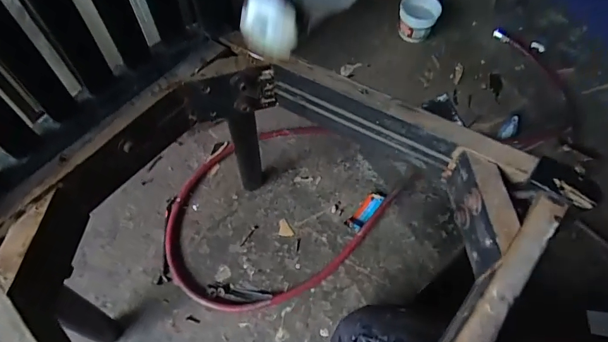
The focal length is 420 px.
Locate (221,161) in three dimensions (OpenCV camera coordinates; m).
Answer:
(-0.168, -0.019, 0.858)

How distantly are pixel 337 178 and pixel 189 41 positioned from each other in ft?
1.52

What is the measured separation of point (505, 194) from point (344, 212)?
467mm

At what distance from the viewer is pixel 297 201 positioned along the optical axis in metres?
0.81

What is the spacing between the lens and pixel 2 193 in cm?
35.9

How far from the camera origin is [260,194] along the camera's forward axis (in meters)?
0.82

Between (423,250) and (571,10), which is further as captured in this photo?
(571,10)

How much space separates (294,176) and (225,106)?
393 millimetres

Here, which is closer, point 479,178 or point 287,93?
point 479,178

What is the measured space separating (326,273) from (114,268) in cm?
37.5

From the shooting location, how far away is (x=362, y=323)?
57.6 centimetres

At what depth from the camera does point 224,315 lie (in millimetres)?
702

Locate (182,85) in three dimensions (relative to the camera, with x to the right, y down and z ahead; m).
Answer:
(-0.121, -0.085, 0.419)

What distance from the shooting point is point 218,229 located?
0.78 m

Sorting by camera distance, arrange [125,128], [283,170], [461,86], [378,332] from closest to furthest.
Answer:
1. [125,128]
2. [378,332]
3. [283,170]
4. [461,86]

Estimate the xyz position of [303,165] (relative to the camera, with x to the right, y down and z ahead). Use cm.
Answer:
(-0.2, -1.2, 84.8)

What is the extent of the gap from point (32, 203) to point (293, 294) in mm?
450

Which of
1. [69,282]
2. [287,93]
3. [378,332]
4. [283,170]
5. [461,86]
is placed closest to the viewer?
[287,93]

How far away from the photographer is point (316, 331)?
0.69 metres

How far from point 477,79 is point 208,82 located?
2.399 ft

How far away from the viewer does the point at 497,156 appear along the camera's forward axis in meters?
0.37

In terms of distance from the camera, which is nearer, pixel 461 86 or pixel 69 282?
pixel 69 282

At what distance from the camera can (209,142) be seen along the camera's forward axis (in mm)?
877
